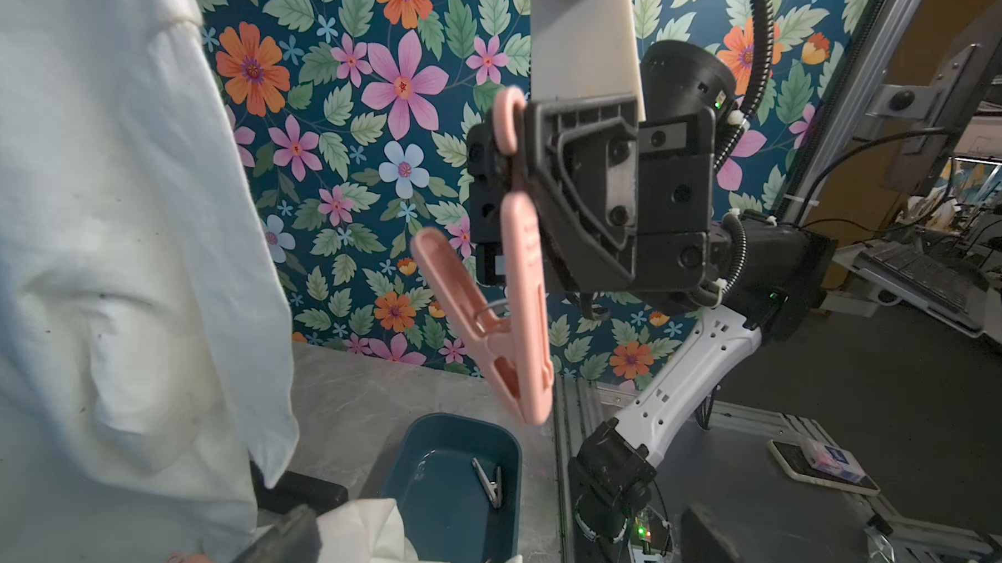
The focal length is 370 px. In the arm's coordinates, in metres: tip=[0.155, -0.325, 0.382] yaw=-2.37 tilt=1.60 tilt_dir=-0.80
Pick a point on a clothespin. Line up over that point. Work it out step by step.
Clothespin: at (516, 299)
Spot straight below the gripper: below the picture
Gap right in the picture ~ -0.006 m
Gap up in the picture ~ 0.015 m
Picture right, in the arm's axes = (cos(yaw), sin(yaw)) = (cos(-2.37), sin(-2.37)) = (-0.717, -0.697)
Picture up, in the arm's axes = (-sin(yaw), cos(yaw)) = (0.697, -0.717)
Move = gap right * picture right + gap up * picture up = -0.006 * (-0.717, -0.697) + 0.015 * (0.697, -0.717) = (0.015, -0.007) m
Target = tip + move = (0.155, -0.325) + (0.015, -0.007) = (0.170, -0.332) m
Length of the move = sqrt(0.015**2 + (-0.007)**2) = 0.017 m
Lined up already (within 0.02 m)? 0.017 < 0.02, so yes
